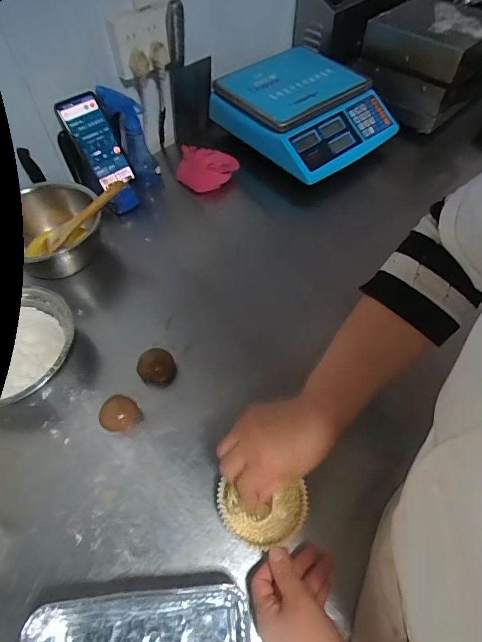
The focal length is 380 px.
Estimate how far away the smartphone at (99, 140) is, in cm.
66.9
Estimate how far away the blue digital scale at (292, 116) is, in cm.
78.1
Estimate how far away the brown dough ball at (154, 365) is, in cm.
52.9
